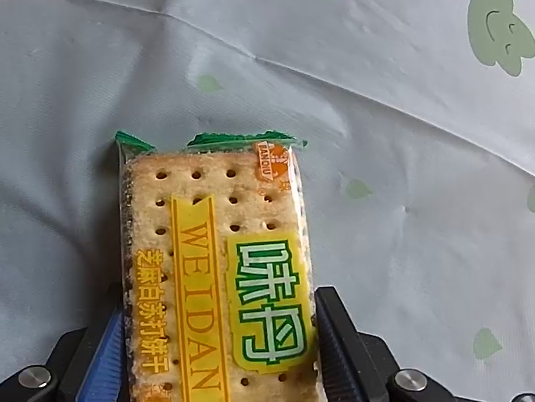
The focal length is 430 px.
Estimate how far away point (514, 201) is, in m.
0.142
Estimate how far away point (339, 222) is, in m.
0.134
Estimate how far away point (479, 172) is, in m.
0.145
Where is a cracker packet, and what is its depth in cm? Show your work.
Pixel: (221, 326)
Endpoints: (127, 324), (313, 312)
Size in the image = √((313 − 127)² + (324 − 312)²) = 186 px
Physical size ≈ 4.6 cm
Distance = focal length × physical size / size in the image = 430 × 4.6 / 186 = 10.6 cm
